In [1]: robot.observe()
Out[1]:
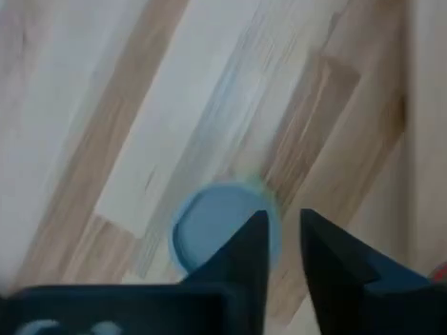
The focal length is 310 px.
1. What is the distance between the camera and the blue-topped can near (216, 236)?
The depth is 193 mm.
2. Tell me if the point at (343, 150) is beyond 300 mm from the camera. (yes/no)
no
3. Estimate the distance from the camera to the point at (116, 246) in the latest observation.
It's roughly 272 mm from the lens.
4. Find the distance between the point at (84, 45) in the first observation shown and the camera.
I'd estimate 262 mm.
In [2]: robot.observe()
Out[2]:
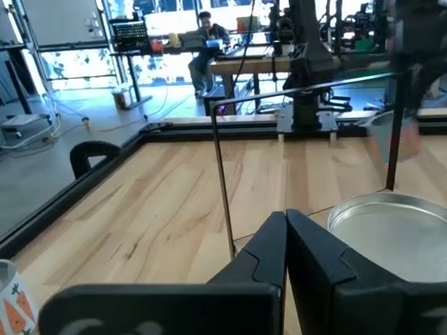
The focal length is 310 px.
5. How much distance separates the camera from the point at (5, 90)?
The point at (5, 90) sits about 3784 mm away.
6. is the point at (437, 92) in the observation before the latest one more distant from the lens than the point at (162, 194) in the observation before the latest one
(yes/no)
no
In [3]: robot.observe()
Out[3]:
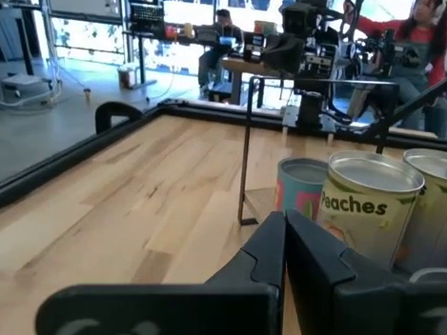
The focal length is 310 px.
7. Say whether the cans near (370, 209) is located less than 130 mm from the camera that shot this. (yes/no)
no
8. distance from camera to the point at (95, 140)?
About 574 mm from the camera.
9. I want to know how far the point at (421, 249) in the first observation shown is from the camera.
About 179 mm.
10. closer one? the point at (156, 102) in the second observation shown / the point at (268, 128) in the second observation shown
The point at (268, 128) in the second observation shown.
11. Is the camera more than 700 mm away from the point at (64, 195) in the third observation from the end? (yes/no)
no
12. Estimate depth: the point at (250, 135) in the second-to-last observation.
About 676 mm.
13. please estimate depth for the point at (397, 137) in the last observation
Close to 712 mm.
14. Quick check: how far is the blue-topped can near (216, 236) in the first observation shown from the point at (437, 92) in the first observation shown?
Approximately 159 mm.
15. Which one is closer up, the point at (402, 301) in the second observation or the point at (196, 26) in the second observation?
The point at (402, 301) in the second observation is closer.
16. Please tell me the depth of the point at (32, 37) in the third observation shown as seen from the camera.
Somewhere near 3900 mm.
